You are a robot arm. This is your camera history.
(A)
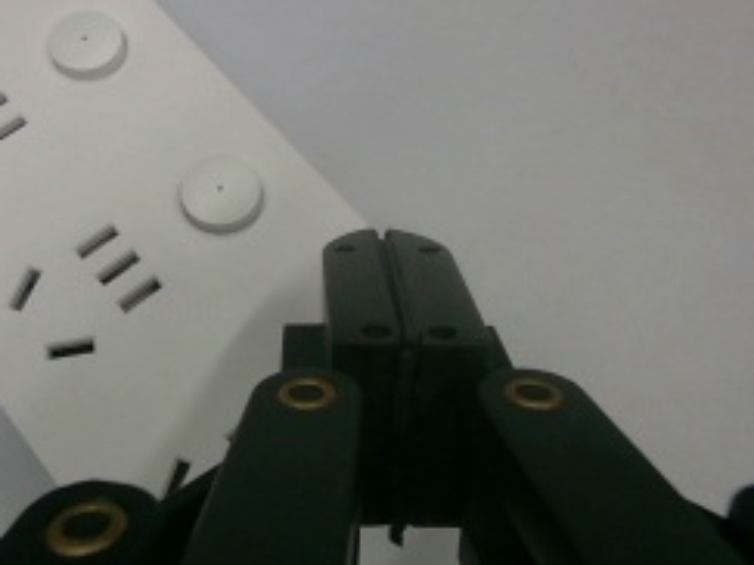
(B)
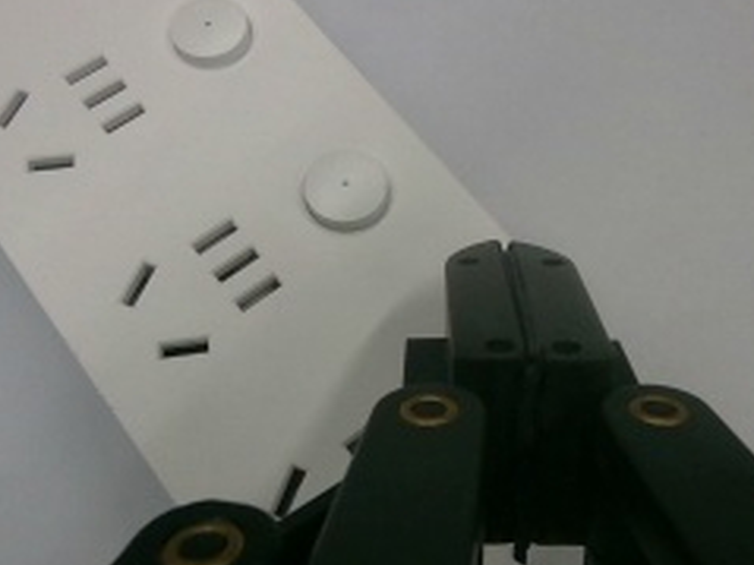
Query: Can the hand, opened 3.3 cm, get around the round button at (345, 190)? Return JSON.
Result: {"result": true}
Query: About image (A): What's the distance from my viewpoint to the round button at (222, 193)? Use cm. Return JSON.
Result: {"result_cm": 11.8}
